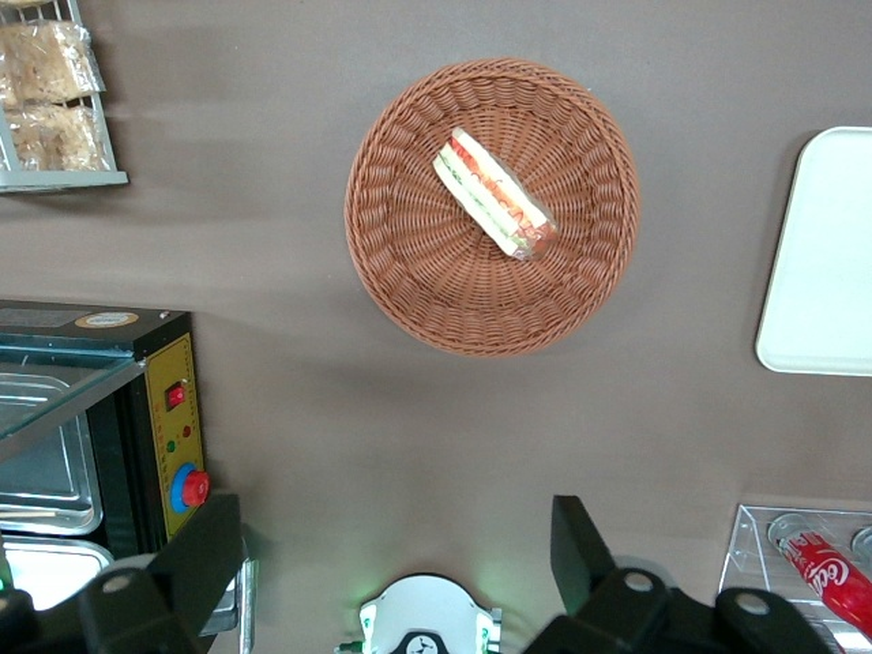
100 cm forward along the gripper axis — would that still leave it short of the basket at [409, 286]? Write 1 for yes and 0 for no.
0

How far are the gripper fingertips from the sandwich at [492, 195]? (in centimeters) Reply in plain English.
The gap from the gripper tips to the sandwich at [492, 195] is around 36.7 cm.

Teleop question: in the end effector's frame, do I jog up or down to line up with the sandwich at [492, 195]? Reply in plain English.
For pointing at the sandwich at [492, 195], the required vertical shift in the gripper frame is up.

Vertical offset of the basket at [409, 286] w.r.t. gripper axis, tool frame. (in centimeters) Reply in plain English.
According to the wrist camera, the basket at [409, 286] sits relative to the claw's center line at 3.3 cm up.

